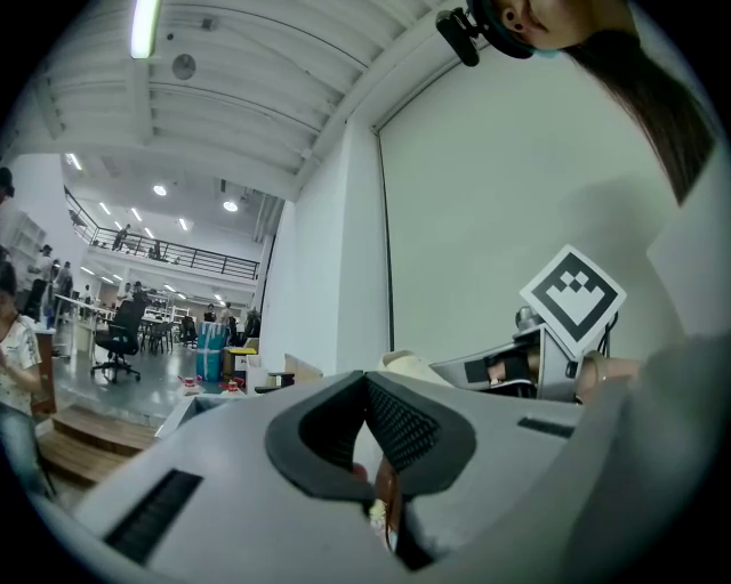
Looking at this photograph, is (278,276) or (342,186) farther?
(278,276)

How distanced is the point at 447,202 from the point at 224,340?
3.212 m

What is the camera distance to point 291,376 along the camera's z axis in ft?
2.073

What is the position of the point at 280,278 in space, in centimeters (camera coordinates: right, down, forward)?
(-85.1, -10.9, 162.8)

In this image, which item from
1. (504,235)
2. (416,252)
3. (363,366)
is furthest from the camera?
(416,252)

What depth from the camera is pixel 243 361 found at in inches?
81.39

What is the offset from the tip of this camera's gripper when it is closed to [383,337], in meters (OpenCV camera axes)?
(0.064, 0.136, 0.558)

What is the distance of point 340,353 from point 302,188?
2.034 m

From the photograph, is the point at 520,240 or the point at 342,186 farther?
the point at 342,186

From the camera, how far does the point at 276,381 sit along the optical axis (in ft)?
3.999

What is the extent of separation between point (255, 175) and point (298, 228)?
3.092 ft

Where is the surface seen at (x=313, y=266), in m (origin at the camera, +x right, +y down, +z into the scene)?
(-0.289, -0.132, 0.939)

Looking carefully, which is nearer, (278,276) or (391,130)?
(391,130)

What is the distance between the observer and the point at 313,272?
921 mm

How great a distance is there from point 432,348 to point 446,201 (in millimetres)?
540

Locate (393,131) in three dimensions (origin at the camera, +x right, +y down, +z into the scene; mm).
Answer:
(195, -1087, 926)

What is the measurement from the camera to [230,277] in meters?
5.330

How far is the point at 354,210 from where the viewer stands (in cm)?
72.0

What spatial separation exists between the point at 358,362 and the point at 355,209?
0.632 meters

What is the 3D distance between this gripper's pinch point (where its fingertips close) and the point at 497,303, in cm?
45.7

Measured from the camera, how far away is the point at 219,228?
5135mm

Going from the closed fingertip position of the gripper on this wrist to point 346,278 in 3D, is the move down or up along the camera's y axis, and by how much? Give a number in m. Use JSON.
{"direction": "up", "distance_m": 0.093}

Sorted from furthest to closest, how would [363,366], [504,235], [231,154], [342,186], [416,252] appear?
[231,154] → [342,186] → [416,252] → [363,366] → [504,235]

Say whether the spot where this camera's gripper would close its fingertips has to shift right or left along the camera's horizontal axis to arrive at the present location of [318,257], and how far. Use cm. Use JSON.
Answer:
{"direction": "left", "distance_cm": 26.3}

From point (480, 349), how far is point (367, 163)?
1059 mm

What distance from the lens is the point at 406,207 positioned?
28.70 inches

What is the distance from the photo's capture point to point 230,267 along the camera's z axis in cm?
535.2
